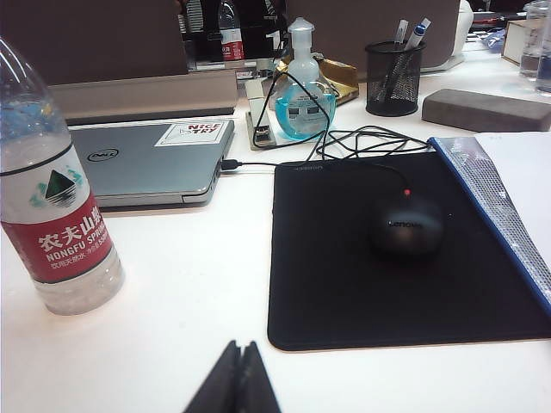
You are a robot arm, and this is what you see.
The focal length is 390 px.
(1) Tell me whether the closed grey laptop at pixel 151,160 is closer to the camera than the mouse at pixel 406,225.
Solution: Nope.
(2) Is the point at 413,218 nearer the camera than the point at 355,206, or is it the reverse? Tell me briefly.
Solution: I'd say the point at 413,218.
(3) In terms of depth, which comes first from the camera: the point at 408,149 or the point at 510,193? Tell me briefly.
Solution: Looks like the point at 510,193.
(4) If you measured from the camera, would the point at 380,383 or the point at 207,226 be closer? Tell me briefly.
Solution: The closer one is the point at 380,383.
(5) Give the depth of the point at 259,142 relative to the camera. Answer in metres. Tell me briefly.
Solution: About 0.552 meters from the camera.
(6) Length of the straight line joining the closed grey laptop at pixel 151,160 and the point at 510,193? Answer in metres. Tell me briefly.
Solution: Straight line: 0.403 meters.
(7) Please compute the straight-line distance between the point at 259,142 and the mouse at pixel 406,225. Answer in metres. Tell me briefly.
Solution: 0.287 meters
